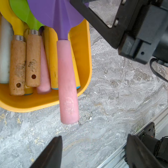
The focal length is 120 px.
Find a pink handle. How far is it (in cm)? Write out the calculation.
Position in the image: (67, 81)
Endpoints: (63, 40), (70, 124)
Size in pixels = sqrt((70 - 63)^2 + (124 - 40)^2) = 84 px
Real size ≈ 9.9 cm
Distance = focal length * real size / size in pixels = 120 * 9.9 / 84 = 14.1 cm
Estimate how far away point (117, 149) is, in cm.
39.8
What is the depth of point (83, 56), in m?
0.242
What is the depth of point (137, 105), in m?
0.460
